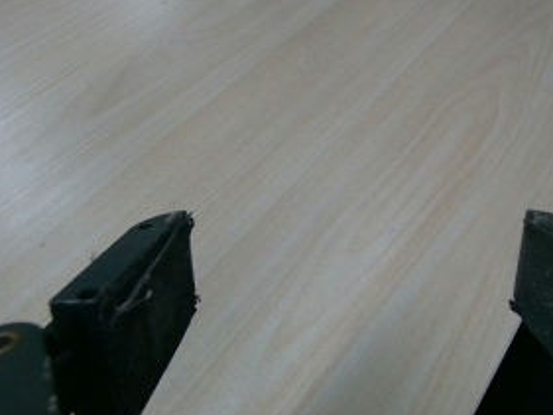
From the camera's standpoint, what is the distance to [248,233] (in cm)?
19.3

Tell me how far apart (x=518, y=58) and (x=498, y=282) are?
0.15m

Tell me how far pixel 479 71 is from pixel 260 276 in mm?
173

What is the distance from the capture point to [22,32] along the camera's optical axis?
33.9 centimetres

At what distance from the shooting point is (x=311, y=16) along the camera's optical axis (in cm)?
29.4

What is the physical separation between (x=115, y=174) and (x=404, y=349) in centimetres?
16.5

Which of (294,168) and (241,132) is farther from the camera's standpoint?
(241,132)

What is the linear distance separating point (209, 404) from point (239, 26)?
245mm

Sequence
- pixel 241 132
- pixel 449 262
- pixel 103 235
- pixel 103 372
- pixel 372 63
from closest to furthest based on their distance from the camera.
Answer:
pixel 103 372 < pixel 449 262 < pixel 103 235 < pixel 241 132 < pixel 372 63

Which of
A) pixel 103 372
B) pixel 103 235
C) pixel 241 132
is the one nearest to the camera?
pixel 103 372

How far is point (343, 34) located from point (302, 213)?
0.477 ft

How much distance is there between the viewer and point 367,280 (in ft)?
0.56

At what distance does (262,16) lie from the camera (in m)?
0.30

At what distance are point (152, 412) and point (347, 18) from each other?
25.7cm

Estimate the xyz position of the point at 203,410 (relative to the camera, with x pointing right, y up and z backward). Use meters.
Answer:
(-0.025, -0.070, -0.151)

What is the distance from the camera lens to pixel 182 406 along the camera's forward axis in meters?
0.15

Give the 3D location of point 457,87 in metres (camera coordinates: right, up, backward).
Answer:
(0.102, 0.067, -0.229)

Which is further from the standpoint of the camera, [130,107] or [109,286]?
[130,107]

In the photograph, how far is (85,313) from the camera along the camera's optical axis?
0.07m

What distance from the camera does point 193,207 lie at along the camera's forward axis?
20.7 centimetres

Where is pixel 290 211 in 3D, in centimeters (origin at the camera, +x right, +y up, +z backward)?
(0.7, -0.2, -19.6)

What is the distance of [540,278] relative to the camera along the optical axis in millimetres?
83

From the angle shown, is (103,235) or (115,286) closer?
(115,286)
